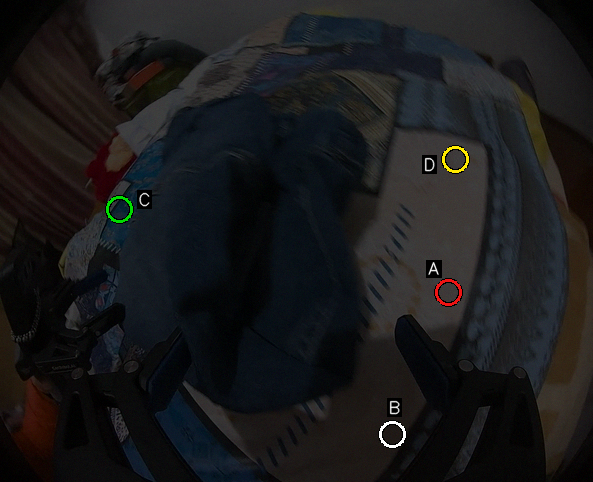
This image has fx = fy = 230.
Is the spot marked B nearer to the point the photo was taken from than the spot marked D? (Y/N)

Y

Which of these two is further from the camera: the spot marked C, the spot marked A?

the spot marked C

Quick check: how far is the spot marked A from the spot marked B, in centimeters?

10.0 centimeters

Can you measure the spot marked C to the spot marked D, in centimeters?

52.4 centimeters

